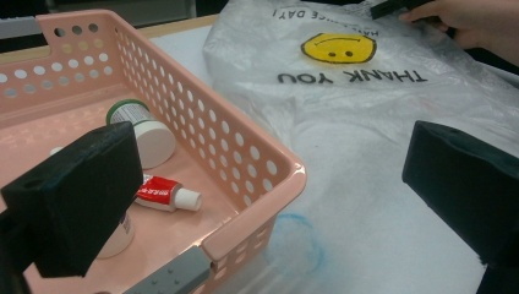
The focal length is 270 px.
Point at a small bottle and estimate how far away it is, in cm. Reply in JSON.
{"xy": [129, 110], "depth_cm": 22.7}
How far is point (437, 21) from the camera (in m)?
0.440
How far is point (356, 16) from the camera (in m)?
0.485
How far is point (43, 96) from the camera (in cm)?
27.4
